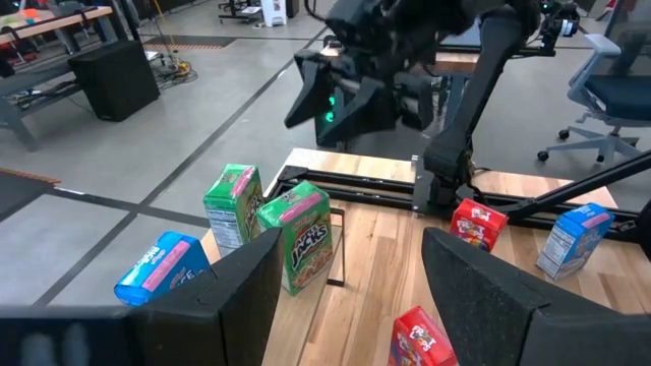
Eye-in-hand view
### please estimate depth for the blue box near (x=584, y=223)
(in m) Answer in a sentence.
In this image, the depth of the blue box near (x=584, y=223) is roughly 0.506 meters.

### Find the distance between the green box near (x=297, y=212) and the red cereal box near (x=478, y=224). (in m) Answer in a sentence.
The distance of the green box near (x=297, y=212) from the red cereal box near (x=478, y=224) is about 0.333 meters.

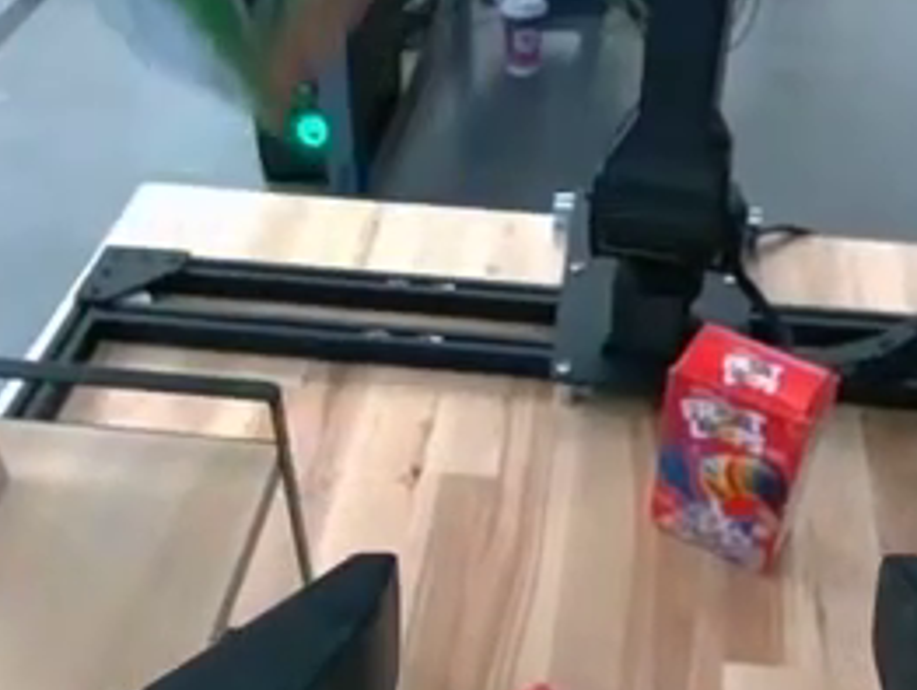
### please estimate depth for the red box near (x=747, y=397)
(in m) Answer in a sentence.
In this image, the depth of the red box near (x=747, y=397) is roughly 0.554 meters.

